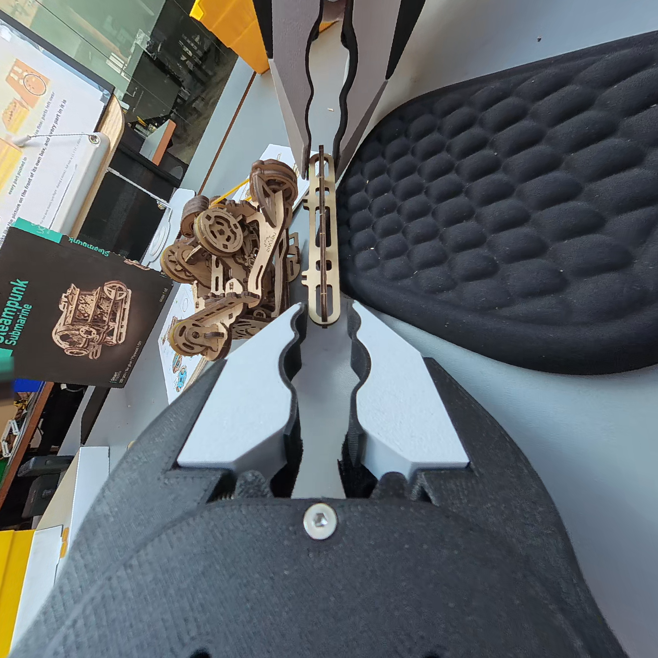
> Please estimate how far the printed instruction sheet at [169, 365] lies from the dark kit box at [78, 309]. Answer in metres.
Approx. 0.154 metres.
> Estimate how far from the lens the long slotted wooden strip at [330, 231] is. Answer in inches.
Approx. 6.5 inches.
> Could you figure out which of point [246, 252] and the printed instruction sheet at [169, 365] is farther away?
The printed instruction sheet at [169, 365].
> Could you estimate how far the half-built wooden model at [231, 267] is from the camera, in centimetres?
Approx. 16.8 centimetres.
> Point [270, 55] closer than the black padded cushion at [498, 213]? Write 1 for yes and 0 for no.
0
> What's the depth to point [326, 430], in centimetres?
Approx. 15.8 centimetres.
